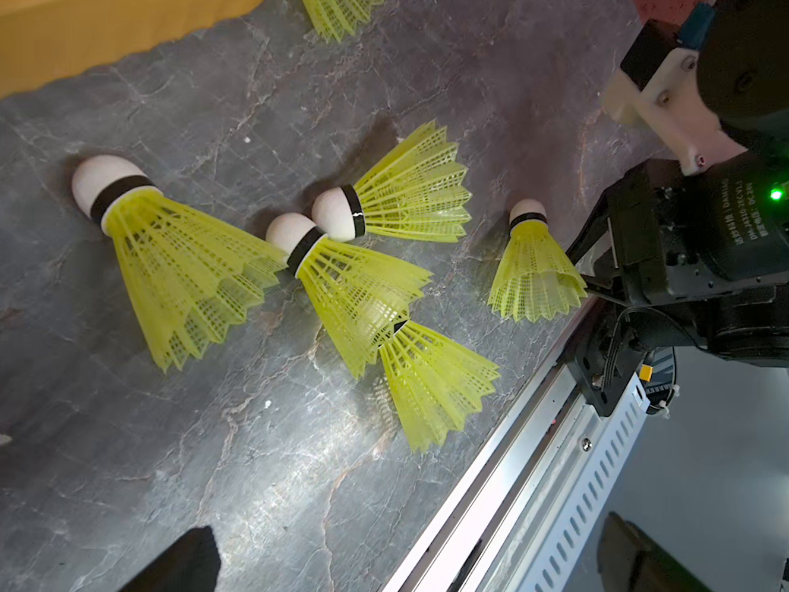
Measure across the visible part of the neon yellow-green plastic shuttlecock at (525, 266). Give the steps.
Physical span: about 5.0 cm
Edge pixels: (492, 285), (560, 248)
Span in pixels = sqrt((560 - 492)^2 + (285 - 248)^2) = 77 px
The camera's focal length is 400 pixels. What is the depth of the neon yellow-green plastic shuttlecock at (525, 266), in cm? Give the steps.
Depth = focal length * physical span / span in pixels = 400 * 5.0 / 77 = 26.0 cm
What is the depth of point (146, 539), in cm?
17.0
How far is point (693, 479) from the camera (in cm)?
42.7
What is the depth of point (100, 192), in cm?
15.0
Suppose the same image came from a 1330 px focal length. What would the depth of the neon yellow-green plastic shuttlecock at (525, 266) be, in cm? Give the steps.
Depth = focal length * physical span / span in pixels = 1330 * 5.0 / 77 = 86.4 cm
